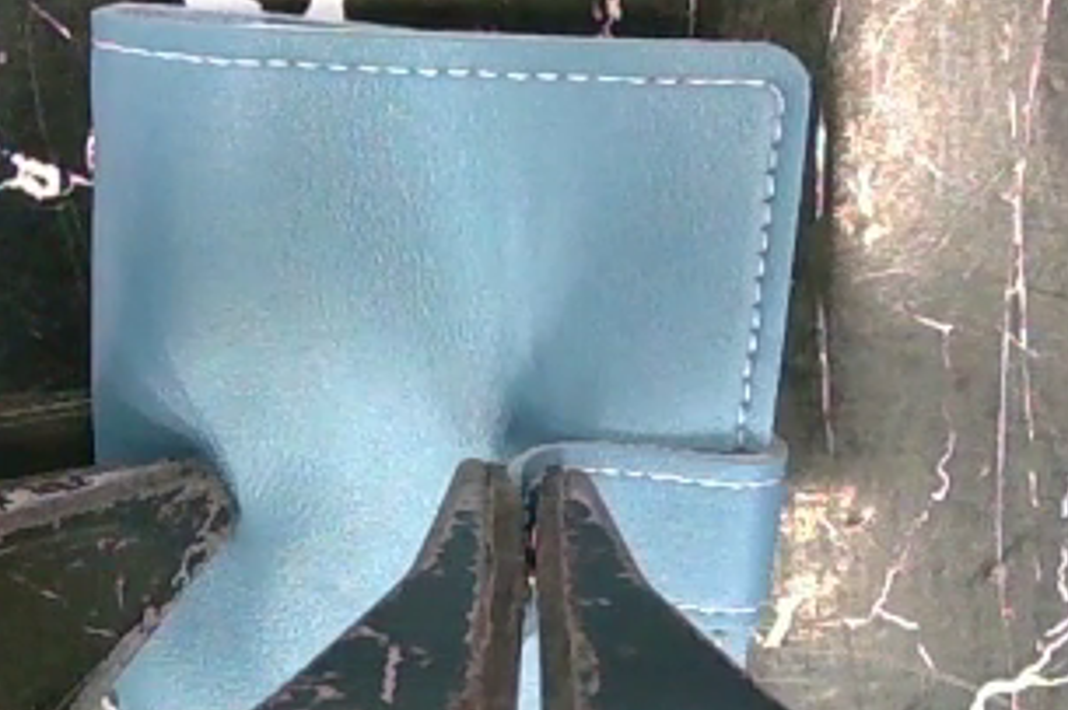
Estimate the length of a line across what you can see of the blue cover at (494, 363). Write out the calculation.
Actual size ≈ 7.7 cm
Opposite edges: (96, 363), (779, 363)
Size in the image = 779 − 96 = 683 px
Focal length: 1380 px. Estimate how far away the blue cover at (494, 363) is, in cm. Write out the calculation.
Distance from the camera = focal length × actual size ÷ size in the image = 1380 × 7.7 ÷ 683 = 15.6 cm
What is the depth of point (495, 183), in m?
0.145
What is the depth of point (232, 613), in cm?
16.4
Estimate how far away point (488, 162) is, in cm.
14.5
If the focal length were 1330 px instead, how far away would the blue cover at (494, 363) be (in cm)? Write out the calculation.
Distance from the camera = focal length × actual size ÷ size in the image = 1330 × 7.7 ÷ 683 = 15.0 cm
